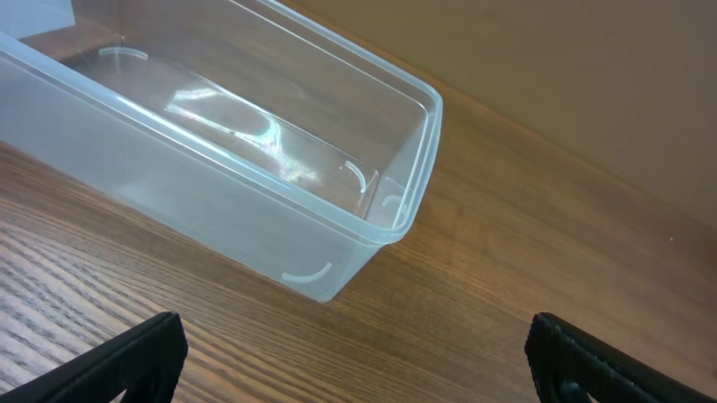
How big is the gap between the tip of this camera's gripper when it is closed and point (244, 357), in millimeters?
142

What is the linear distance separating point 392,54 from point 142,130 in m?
0.480

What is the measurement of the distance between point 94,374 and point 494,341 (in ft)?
0.919

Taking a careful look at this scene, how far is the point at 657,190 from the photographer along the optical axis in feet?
1.997

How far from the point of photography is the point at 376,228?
0.576 feet

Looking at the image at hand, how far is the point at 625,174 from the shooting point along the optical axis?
23.83 inches

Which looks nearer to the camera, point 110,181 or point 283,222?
point 283,222

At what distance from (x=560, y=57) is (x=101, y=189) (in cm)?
57.8

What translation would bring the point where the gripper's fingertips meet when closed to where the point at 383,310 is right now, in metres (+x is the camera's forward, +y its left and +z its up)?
(0.169, -0.018, -0.045)

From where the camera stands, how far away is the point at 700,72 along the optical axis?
48.6 cm

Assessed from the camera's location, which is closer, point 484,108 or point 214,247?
point 214,247

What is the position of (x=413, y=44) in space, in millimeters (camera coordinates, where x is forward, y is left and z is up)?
(565, -84, 248)

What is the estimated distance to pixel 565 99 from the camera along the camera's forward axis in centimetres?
55.6

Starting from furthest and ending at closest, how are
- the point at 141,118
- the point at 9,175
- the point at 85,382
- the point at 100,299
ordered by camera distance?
the point at 9,175 > the point at 100,299 > the point at 141,118 > the point at 85,382

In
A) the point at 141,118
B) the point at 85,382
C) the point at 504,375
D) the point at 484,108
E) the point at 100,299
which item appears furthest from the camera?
the point at 484,108

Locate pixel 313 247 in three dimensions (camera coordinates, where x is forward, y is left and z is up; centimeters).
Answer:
(19.8, 2.6, -2.5)

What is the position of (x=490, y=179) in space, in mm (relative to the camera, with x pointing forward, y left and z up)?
(444, -158, 28)

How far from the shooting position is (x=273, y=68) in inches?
12.89

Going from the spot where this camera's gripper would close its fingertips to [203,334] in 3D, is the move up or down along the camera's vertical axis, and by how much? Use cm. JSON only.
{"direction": "down", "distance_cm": 4.2}

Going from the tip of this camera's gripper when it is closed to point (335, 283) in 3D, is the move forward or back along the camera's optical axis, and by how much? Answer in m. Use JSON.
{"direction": "forward", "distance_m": 0.131}

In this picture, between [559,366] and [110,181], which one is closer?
[559,366]

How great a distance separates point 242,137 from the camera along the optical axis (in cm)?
32.6

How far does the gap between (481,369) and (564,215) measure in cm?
27.8

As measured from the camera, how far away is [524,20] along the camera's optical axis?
1.653ft

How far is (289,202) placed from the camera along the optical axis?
0.172m

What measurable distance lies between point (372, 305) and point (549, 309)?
0.595 ft

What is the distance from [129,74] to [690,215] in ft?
2.767
